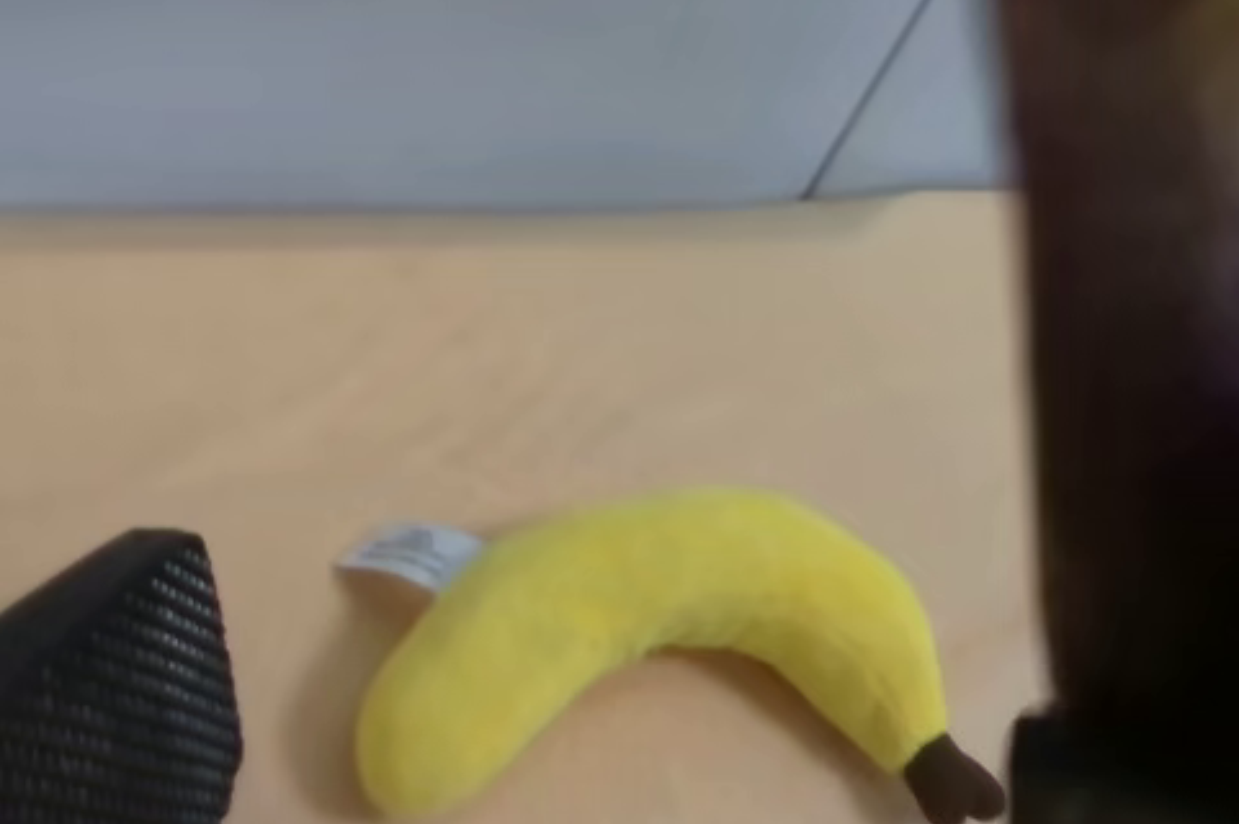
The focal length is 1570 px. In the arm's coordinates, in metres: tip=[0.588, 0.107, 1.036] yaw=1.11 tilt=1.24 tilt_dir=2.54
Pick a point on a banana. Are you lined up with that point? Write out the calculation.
Banana: at (642, 624)
Where the gripper would land, going straight down: below the image
Error right in the image ≈ 0.047 m
Error up in the image ≈ 0.165 m
Image right, in the arm's axes = (cos(yaw), sin(yaw)) = (cos(1.11), sin(1.11)) = (0.445, 0.896)
Image up, in the arm's axes = (-sin(yaw), cos(yaw)) = (-0.896, 0.445)
Move = error right × image right + error up × image up = 0.047 × (0.445, 0.896) + 0.165 × (-0.896, 0.445) = (-0.127, 0.116) m
Target = tip + move = (0.588, 0.107) + (-0.127, 0.116) = (0.461, 0.223) m
Length of the move = √((-0.127)² + 0.116²) = 0.172 m
Lined up (within 0.02 m)? 0.172 ≥ 0.02, so no
